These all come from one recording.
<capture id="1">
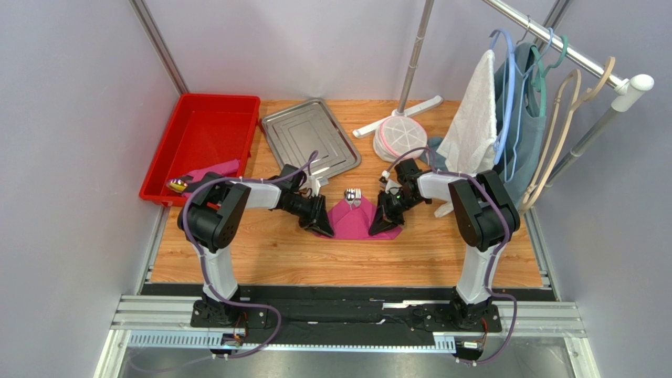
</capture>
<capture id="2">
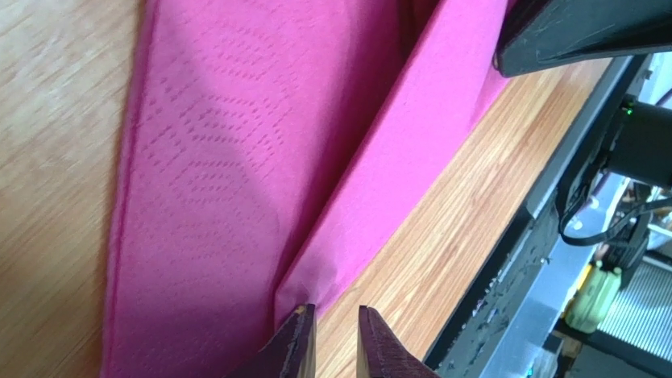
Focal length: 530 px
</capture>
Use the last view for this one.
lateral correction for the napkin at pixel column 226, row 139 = left
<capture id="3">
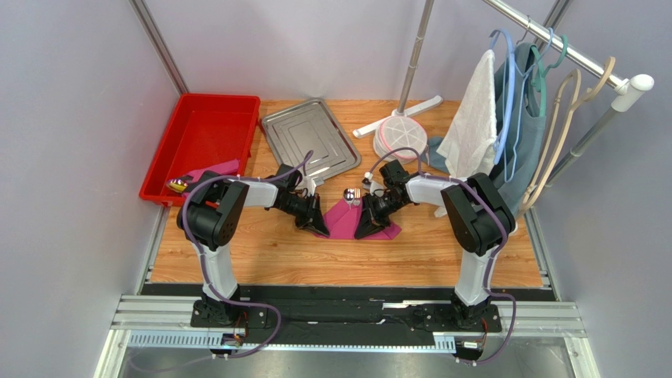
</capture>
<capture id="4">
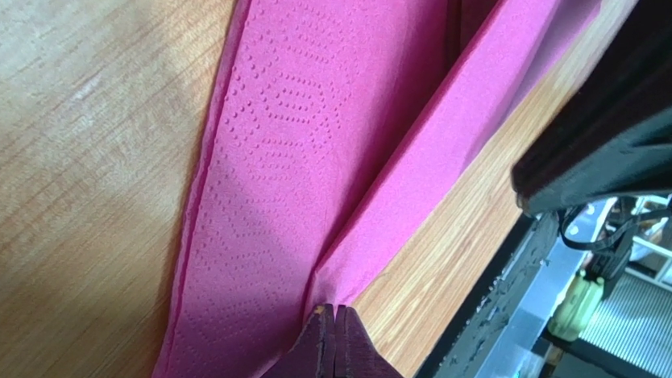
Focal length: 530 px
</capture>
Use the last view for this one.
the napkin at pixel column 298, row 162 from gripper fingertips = 2.2 inches
